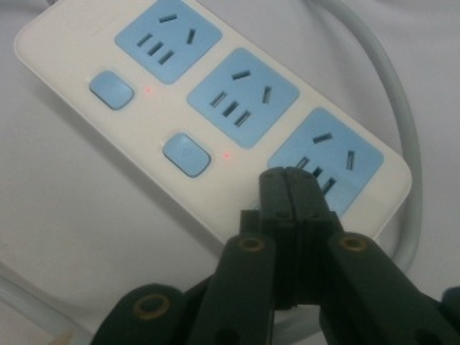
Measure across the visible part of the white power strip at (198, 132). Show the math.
True span ~ 6.9 cm
Edges: (159, 184), (262, 51)
Span in the image = sqrt((262 - 159)**2 + (184 - 51)**2) = 168 px
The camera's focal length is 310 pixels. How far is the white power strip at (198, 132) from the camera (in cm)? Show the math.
Distance = focal length * true span / span in the image = 310 * 6.9 / 168 = 12.7 cm
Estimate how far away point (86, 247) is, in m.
0.137
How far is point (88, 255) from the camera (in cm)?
13.6
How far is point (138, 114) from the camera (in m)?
0.123
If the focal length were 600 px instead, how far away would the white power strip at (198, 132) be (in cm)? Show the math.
Distance = focal length * true span / span in the image = 600 * 6.9 / 168 = 24.6 cm
